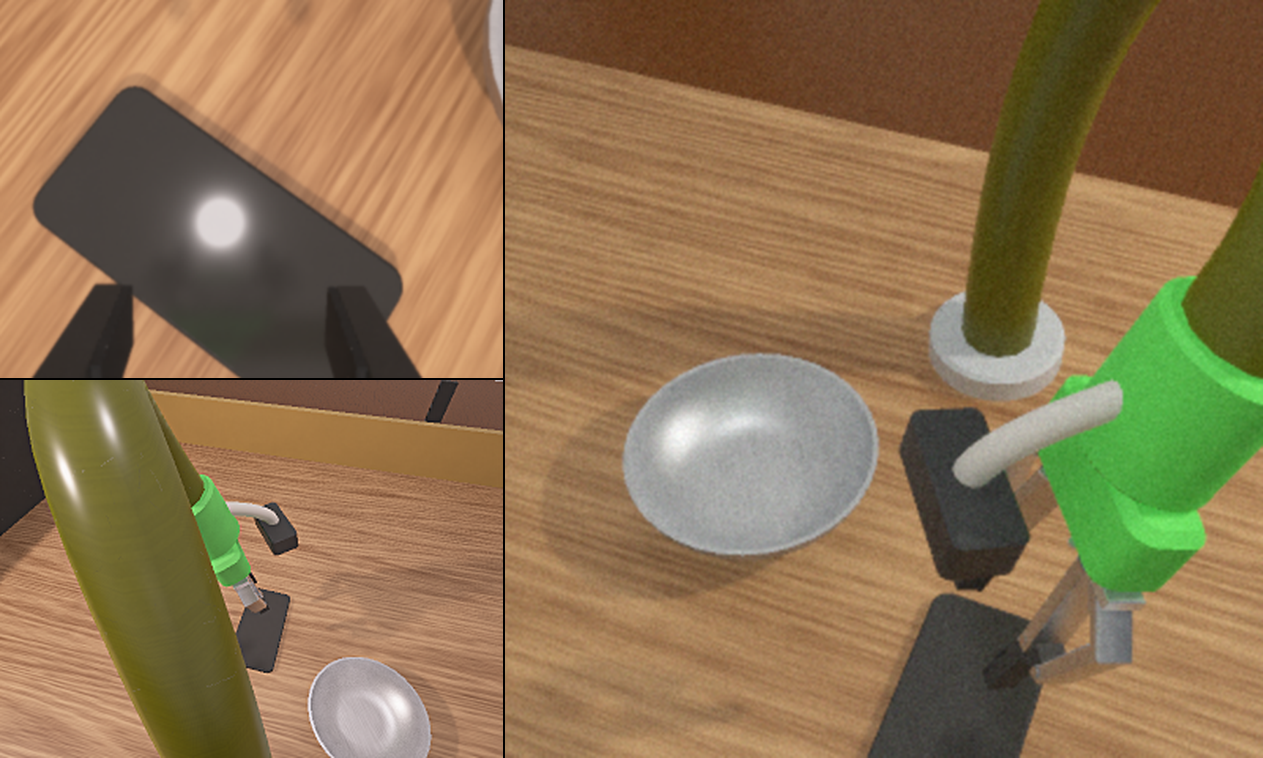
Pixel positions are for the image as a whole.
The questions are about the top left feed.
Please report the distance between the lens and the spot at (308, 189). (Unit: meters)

Roughly 0.202 meters.

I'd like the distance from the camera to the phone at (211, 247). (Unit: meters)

Roughly 0.190 meters.

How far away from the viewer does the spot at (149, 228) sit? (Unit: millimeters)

Roughly 188 millimeters.

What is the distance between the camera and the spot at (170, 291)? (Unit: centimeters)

Roughly 18.8 centimeters.

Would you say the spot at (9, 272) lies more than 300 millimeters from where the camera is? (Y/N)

N.

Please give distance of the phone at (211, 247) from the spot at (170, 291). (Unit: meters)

Roughly 0.024 meters.

